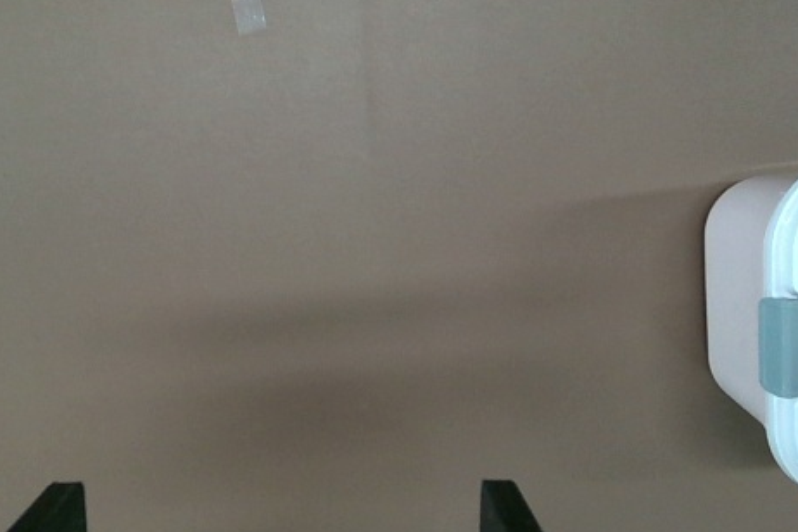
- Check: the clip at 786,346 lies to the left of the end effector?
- nope
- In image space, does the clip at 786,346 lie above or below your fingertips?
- The clip at 786,346 appears above the fingertips in the picture.
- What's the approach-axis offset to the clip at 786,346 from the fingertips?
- The clip at 786,346 is 26.2 cm ahead.
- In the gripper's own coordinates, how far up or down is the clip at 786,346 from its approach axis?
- Move the gripper 2.7 cm down.
